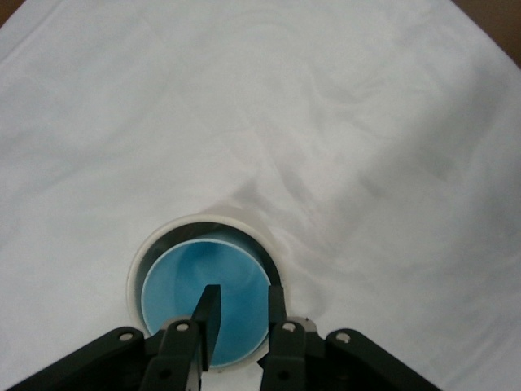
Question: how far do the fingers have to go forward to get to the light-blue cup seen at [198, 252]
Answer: About 6.6 centimetres.

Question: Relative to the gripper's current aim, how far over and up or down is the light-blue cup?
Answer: 3.7 centimetres to the left, 1.8 centimetres up.

